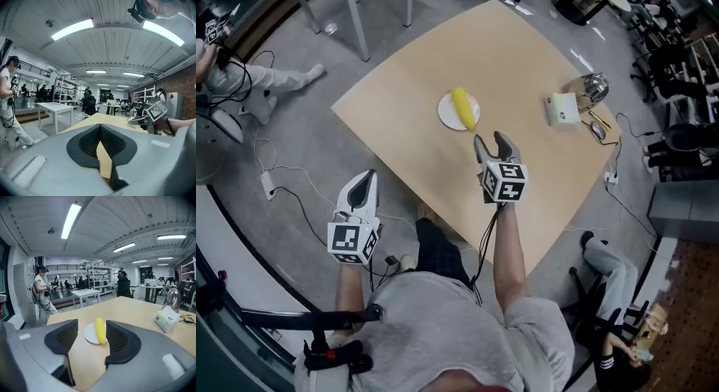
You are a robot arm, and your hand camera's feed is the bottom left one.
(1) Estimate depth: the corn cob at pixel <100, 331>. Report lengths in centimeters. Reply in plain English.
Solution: The distance from the camera to the corn cob at pixel <100, 331> is 25.7 cm.
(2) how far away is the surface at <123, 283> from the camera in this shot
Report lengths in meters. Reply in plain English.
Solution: The surface at <123, 283> has a depth from the camera of 2.164 m.
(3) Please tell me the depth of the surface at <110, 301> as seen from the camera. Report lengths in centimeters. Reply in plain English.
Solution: The distance from the camera to the surface at <110, 301> is 74.5 cm.
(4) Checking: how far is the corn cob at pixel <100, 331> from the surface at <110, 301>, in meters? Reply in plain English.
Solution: Measured point to point, the corn cob at pixel <100, 331> and the surface at <110, 301> are 0.518 m apart.
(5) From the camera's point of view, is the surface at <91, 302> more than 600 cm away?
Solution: no
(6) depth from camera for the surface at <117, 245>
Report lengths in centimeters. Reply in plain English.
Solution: The surface at <117, 245> is at a depth of 240.4 cm.
